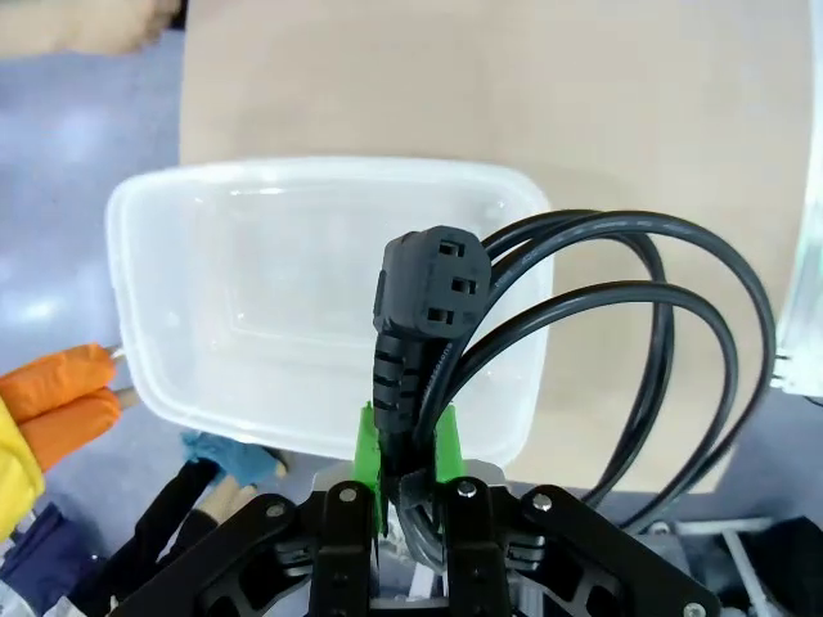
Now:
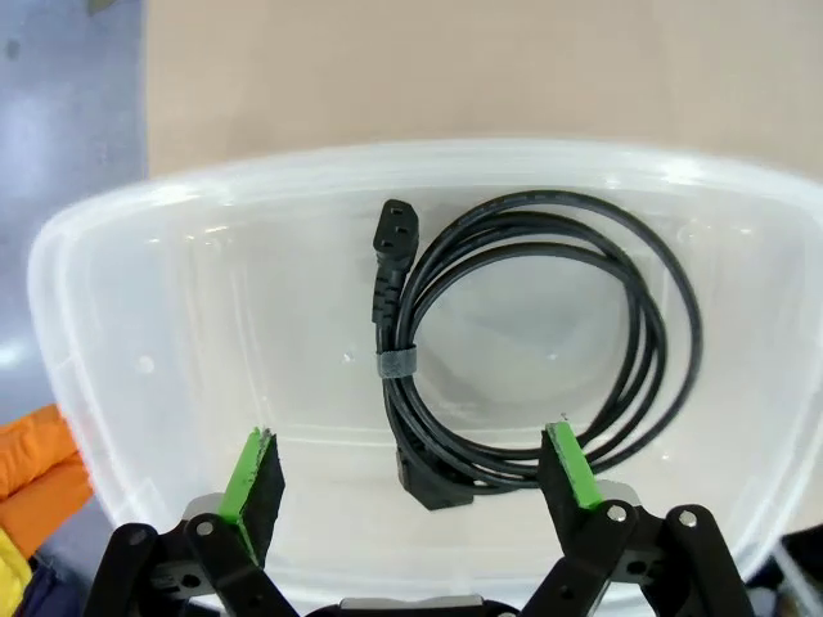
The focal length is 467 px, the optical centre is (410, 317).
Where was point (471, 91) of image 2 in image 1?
[356, 123]
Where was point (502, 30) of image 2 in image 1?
[376, 85]
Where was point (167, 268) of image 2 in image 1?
[182, 217]
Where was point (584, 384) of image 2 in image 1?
hidden
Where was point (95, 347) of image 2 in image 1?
[136, 252]
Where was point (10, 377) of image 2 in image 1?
[47, 323]
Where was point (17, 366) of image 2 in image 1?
[54, 314]
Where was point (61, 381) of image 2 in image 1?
[115, 266]
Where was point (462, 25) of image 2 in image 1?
[353, 82]
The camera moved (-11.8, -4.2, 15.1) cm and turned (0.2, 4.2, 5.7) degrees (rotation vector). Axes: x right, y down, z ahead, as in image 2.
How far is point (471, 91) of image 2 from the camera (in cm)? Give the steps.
Match in image 1: (356, 123)
Lens distortion: too large to triangulate
Depth by eye ≈ 21.3 cm
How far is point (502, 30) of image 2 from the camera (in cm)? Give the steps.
Match in image 1: (376, 85)
Lens distortion: too large to triangulate
Depth by eye ≈ 19.9 cm
